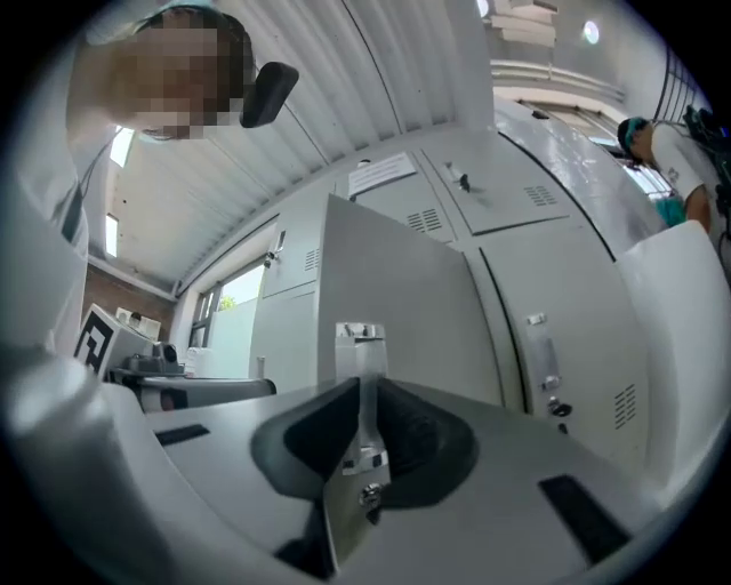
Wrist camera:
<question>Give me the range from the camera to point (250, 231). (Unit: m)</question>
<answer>1.776 metres</answer>
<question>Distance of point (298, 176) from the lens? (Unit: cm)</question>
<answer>150.4 centimetres</answer>
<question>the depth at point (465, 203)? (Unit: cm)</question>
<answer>33.3 centimetres</answer>
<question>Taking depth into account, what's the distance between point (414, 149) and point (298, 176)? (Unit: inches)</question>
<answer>59.2 inches</answer>
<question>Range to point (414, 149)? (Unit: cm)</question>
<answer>49.2 centimetres</answer>
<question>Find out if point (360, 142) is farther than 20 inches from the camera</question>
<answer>yes</answer>
